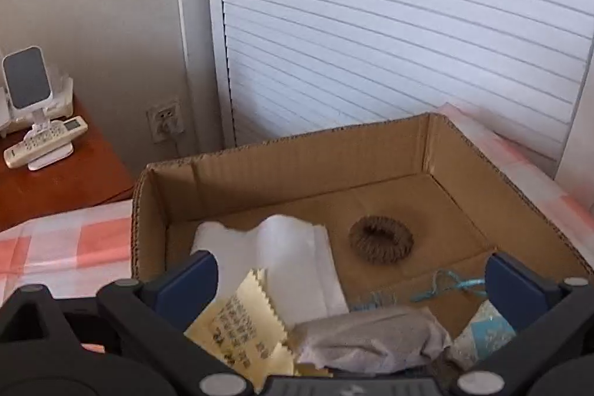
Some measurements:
Let me check the distance from the grey crumpled cloth at pixel (369, 343) to the white folded cloth at pixel (292, 258). A rough figure will do.
Answer: 98 millimetres
Find the distance between the brown hair scrunchie at pixel (381, 241) and the camera. A rough figure will do.
Answer: 317 millimetres
Grasp planning: width of the brown hair scrunchie at pixel (381, 241)? A rough figure will do.
Answer: 48 millimetres
Measure how far the brown hair scrunchie at pixel (381, 241) and the yellow cloth at pixel (239, 331) are from each other. A rough figure will do.
Answer: 125 millimetres
